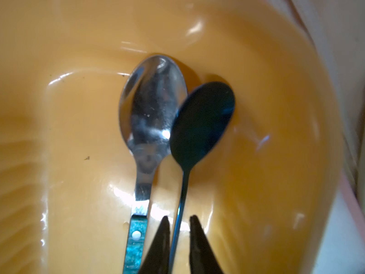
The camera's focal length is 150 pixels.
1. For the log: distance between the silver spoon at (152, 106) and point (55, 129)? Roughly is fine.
69 mm
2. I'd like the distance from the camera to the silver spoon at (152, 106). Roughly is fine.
84 mm
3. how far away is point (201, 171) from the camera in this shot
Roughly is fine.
116 mm
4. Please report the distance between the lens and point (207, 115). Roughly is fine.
94 mm
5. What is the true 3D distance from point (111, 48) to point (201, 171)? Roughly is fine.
96 mm
